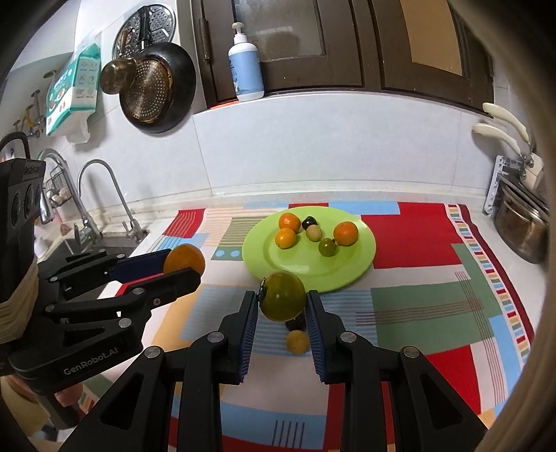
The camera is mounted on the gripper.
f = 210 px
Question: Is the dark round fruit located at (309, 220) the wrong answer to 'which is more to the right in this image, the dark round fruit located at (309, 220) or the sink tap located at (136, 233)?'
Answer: no

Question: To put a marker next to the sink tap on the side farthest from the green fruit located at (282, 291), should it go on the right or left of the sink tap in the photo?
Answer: left

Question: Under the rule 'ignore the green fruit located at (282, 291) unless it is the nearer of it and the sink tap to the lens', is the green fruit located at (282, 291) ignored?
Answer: no

